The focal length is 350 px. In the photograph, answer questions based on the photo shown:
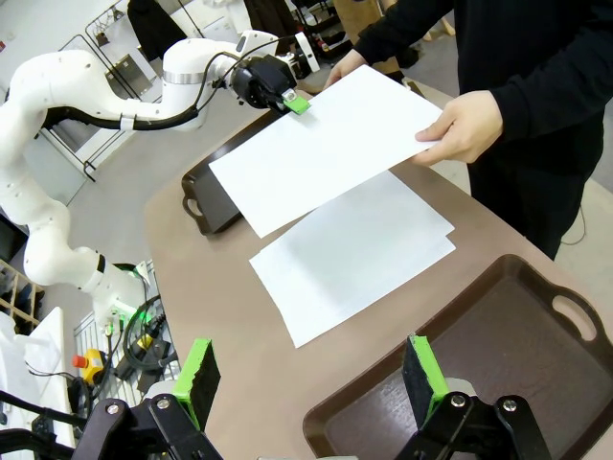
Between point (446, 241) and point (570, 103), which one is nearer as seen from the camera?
point (570, 103)

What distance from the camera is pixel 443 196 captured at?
1.879 ft

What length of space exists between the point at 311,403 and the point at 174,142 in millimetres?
3463

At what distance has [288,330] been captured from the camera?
55.2 centimetres

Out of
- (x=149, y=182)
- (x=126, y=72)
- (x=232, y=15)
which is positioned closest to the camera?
(x=232, y=15)

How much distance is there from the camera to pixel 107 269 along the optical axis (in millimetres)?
844

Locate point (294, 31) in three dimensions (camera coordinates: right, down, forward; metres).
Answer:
(-0.089, -1.404, 2.018)

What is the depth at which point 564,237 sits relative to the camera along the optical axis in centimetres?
123.9

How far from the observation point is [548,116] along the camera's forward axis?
359 millimetres

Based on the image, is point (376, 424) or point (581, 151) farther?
point (581, 151)

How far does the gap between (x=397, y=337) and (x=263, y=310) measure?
0.239 metres

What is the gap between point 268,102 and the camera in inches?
21.38

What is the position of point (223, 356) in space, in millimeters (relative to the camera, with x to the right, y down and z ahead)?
(-147, 201, 572)

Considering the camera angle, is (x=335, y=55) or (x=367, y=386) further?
(x=335, y=55)

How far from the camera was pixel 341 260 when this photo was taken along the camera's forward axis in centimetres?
58.7

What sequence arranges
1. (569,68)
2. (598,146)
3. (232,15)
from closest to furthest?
(569,68), (598,146), (232,15)

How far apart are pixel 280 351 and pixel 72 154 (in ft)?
15.668

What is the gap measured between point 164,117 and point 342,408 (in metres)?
0.591

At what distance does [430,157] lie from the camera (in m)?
0.400

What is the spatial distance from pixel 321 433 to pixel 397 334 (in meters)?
0.177

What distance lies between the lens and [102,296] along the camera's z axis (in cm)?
84.7

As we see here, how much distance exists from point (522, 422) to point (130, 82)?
4742mm

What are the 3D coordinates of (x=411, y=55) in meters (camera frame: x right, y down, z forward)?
(0.795, -1.434, 2.316)
